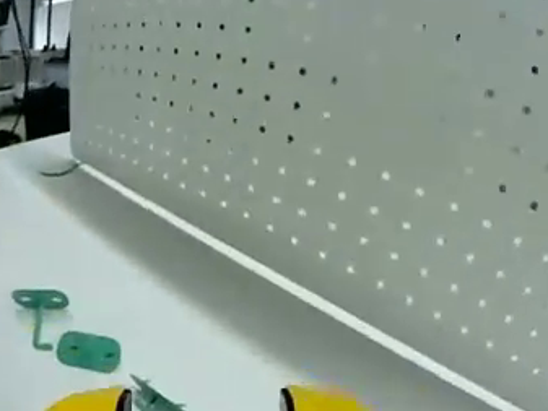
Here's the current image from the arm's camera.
how far away is the point at (371, 101) from the camera in this shot
A rough figure will do. Tell me briefly.
The depth at the point at (371, 101) is 8 in.
For the point at (324, 90) and the point at (247, 233), whose distance to the camera is larger? Answer in a sentence.
Of the point at (324, 90) and the point at (247, 233), the one sitting further away is the point at (247, 233).
The point at (59, 13) is how far from the camera? A rough figure will do. Answer in a sentence.
By my estimate, the point at (59, 13) is 171 in from the camera.
please estimate depth for the point at (249, 328)
A rough figure will do. Answer in a sentence.
In this image, the depth of the point at (249, 328) is roughly 10 in.
Give me the direct distance from the point at (371, 101) to the point at (249, 328). A rough figure will do. Answer in a sentence.
The actual distance between the point at (371, 101) and the point at (249, 328) is close to 7 in.
